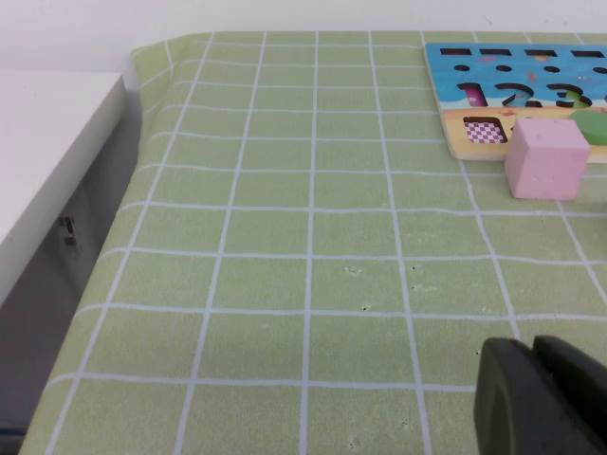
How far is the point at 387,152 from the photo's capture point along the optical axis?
0.405m

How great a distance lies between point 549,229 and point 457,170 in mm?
75

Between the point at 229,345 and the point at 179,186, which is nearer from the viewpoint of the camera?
the point at 229,345

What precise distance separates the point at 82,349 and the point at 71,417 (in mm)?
36

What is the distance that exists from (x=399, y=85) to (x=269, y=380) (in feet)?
1.038

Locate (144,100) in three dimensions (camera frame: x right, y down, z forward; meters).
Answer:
(-0.159, -0.131, 0.571)

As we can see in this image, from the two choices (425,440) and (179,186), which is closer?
(425,440)

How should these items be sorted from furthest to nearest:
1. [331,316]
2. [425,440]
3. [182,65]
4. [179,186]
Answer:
[182,65] > [179,186] > [331,316] > [425,440]

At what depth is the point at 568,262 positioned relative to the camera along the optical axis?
315 millimetres

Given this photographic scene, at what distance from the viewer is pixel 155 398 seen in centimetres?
24.6

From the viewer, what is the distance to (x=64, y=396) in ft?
0.808

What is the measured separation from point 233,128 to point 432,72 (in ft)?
0.615

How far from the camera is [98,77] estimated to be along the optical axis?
56.8 cm

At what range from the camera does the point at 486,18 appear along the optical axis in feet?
1.897

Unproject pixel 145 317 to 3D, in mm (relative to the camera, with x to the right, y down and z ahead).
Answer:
(-78, 41, 283)

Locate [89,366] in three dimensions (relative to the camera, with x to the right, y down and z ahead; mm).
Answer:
(-96, 59, 259)

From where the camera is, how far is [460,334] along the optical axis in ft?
0.903

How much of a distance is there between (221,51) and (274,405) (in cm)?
39.1

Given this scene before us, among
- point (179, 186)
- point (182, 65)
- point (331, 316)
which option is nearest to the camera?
point (331, 316)

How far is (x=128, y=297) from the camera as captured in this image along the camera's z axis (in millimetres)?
293

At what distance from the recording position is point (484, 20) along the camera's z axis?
1.902ft

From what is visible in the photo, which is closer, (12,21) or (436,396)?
(436,396)

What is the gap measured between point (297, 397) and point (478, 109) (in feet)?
0.957
